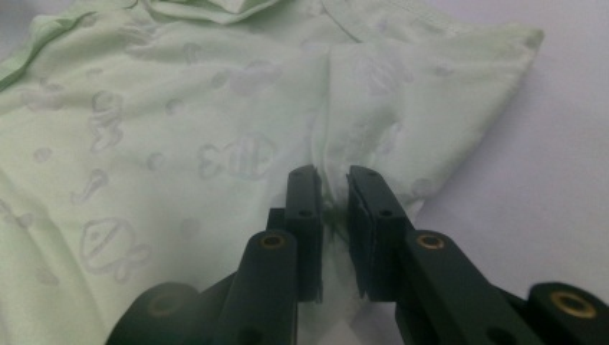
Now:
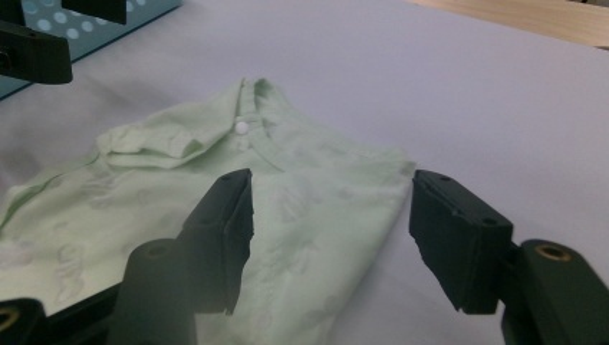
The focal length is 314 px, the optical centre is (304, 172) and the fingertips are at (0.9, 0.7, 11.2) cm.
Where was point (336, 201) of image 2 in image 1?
[433, 79]
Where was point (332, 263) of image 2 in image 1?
[426, 146]
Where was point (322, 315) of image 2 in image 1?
[409, 199]
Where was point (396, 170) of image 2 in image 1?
[519, 40]
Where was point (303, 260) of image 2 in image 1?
[388, 142]
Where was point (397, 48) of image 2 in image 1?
out of view
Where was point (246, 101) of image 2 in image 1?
out of view
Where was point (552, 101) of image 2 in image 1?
out of view
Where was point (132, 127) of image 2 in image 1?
out of view
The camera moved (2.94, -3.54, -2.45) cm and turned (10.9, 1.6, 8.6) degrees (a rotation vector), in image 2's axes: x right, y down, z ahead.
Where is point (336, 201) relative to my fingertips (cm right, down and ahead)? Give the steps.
In image 1: (433, 79)
Lens distortion: small
Corrected for the turn = (433, 79) rotated by (-10.9, -1.6, -8.6) degrees = (408, 125)
Shift in y = 125 - 201 = -76 px
Pixels from centre = 125 - 172 = -47 px
Depth = (focal length * move down - pixels from centre * move ahead) / shift = (314 * (-3.54) - (-47) * (-2.45)) / (-76) = (-1111.56 - 115.15) / (-76) = -1226.71 / (-76) = 16.1 cm
Right of the camera = (x - centre x) * depth / focal length = (336 - 304) * 16.1 / 314 = 1.6 cm
Down from the camera = (y - centre y) * depth / focal length = (201 - 172) * 16.1 / 314 = 1.5 cm
From the fingertips = (right, down, depth) - fingertips = (1.6, 1.5, 16.1) - (0.9, 0.7, 11.2) = (0.7, 0.8, 4.9) cm
Would closing now pinch that exact spot? no
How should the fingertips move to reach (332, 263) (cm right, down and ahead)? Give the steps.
In image 1: (426, 146)
Lens distortion: small
Corrected for the turn = (426, 146) rotated by (-10.9, -1.6, -8.6) degrees = (415, 189)
Shift in x = 415 - 332 = 83 px
Pixels from centre = 415 - 304 = 111 px
Depth = (focal length * move right - pixels from centre * move ahead) / shift = (314 * 2.94 - 111 * (-2.45)) / 83 = (923.16 - (-271.95)) / 83 = 1195.11 / 83 = 14.4 cm
Right of the camera = (x - centre x) * depth / focal length = (332 - 304) * 14.4 / 314 = 1.3 cm
Down from the camera = (y - centre y) * depth / focal length = (263 - 172) * 14.4 / 314 = 4.2 cm
From the fingertips = (right, down, depth) - fingertips = (1.3, 4.2, 14.4) - (0.9, 0.7, 11.2) = (0.4, 3.5, 3.2) cm
Would closing now pinch that exact spot? no
